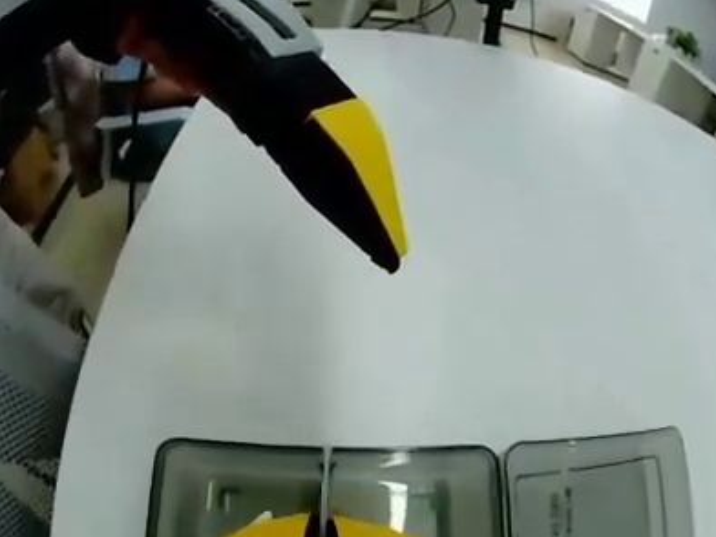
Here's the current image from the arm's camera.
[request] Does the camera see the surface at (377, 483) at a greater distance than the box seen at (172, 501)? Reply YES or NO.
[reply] YES
